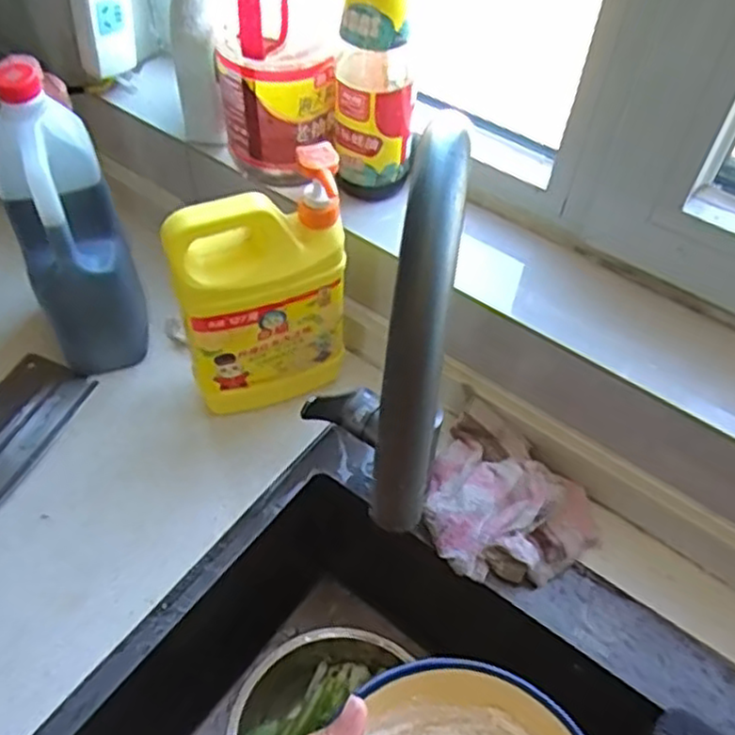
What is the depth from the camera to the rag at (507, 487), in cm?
61.4
